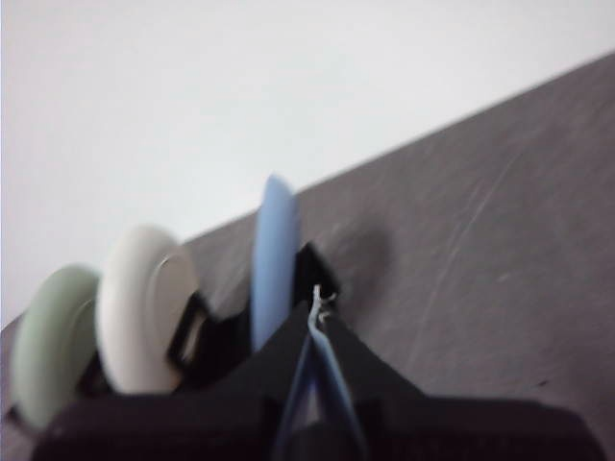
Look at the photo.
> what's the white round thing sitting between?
It's between the pale green round item and the blue one.
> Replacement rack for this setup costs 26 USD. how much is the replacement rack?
26 USD
> Operator check: the green plate at (53, 340) left or right of TCP? Answer in a sentence.
To reach the green plate at (53, 340), the hand has to go left.
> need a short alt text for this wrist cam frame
Gripper facing pastel discs in a dark rack
> How much higher or lower than the tool line is the green plate at (53, 340), as seen by the wrist camera (inches)? Answer in a sentence.
To bring the jaws onto the green plate at (53, 340) vertically in the wrist view, the gripper should travel 7.9 in down.
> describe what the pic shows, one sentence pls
A dark gripper points at a black holder with green, white and blue rounded discs standing upright on a grey surface, with a pale wall behind.
